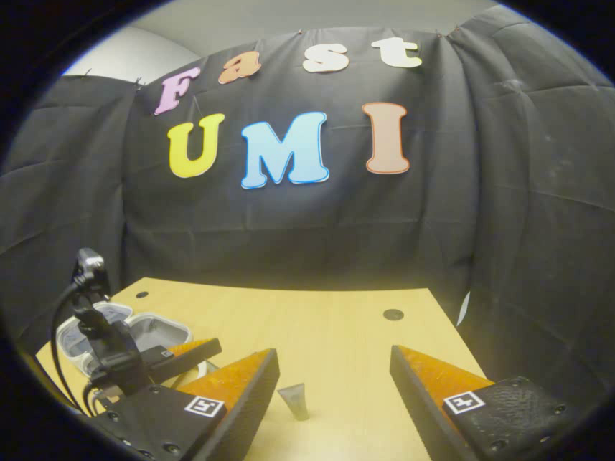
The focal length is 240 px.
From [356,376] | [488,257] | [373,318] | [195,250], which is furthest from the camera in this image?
[195,250]

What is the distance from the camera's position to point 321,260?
0.797 metres

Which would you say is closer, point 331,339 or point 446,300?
point 331,339

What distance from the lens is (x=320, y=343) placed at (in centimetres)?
43.7

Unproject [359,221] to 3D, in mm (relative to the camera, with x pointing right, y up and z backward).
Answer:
(172, 37, -752)

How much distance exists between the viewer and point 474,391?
5.1 cm

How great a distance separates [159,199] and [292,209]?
664 millimetres

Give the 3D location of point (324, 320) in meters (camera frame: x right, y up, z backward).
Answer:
(0.036, -0.249, -0.516)

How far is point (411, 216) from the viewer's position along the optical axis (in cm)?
71.4

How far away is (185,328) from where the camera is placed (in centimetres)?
40.4

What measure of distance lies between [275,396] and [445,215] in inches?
29.61

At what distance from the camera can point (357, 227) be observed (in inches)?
29.77

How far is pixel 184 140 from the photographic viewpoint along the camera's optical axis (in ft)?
2.763

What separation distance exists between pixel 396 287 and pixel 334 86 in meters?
0.889

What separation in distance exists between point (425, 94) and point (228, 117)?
768 mm

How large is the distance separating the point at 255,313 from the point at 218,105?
0.926 metres

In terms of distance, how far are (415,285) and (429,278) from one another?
62 millimetres

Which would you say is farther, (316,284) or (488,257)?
(316,284)

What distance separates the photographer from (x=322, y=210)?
767 mm

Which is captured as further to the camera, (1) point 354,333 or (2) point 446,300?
(2) point 446,300

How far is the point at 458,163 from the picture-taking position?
0.619m

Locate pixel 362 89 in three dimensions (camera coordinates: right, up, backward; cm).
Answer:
(17.7, 59.6, -67.1)

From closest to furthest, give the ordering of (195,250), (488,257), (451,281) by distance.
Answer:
(488,257) → (451,281) → (195,250)
